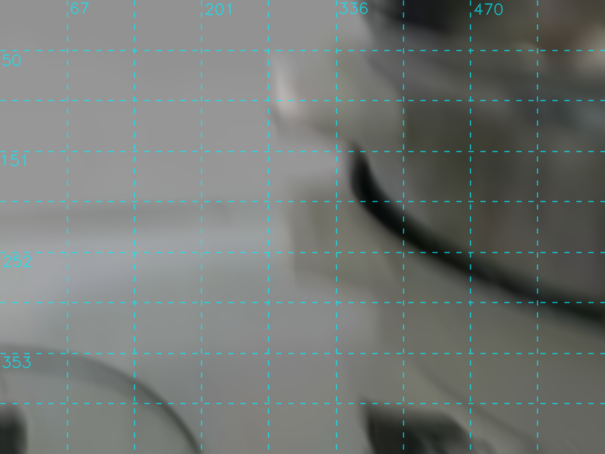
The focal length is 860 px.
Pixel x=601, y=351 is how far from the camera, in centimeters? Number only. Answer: 26.4
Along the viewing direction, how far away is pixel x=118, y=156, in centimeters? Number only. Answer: 67.8
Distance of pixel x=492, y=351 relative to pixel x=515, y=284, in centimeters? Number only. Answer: 3.1
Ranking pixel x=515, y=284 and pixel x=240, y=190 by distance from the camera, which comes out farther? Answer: pixel x=240, y=190
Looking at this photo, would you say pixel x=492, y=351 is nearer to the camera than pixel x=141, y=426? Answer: Yes.
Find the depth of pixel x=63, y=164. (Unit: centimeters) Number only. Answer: 67.5
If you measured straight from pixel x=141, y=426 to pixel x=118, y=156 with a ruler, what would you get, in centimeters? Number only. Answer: 28.8
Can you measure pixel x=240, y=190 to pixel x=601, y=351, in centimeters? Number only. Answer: 46.5
